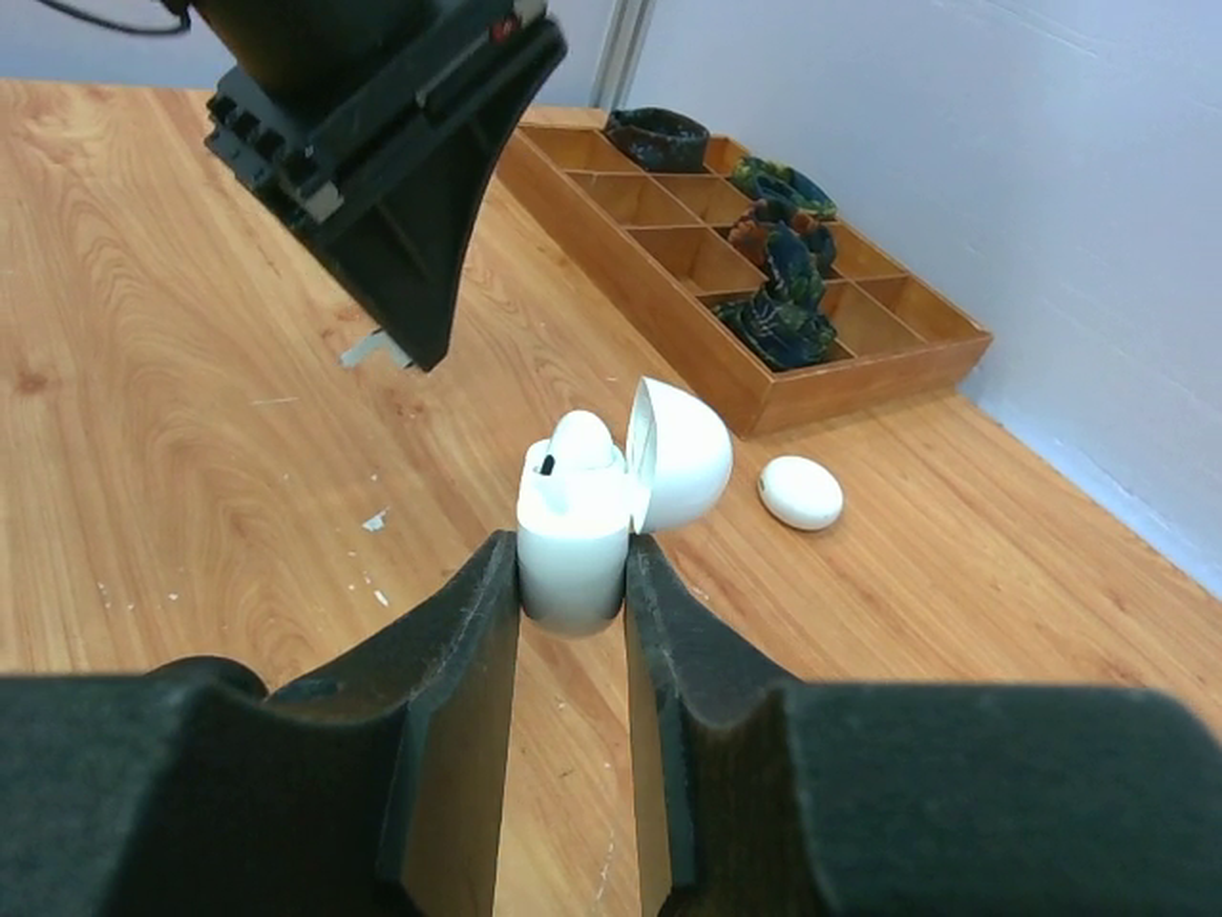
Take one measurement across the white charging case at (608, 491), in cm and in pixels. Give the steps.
Real size ≈ 4.8 cm
Endpoints: (521, 590), (692, 396)
Size in the image = √((692 - 521)² + (590 - 396)²) = 259 px
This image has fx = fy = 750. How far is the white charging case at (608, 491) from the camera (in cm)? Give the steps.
Depth = focal length × real size / size in the image = 750 × 4.8 / 259 = 13.9 cm
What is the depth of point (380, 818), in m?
0.057
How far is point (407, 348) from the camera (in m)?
0.266
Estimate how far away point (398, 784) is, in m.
0.060
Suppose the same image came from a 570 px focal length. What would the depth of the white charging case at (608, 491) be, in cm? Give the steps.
Depth = focal length × real size / size in the image = 570 × 4.8 / 259 = 10.6 cm
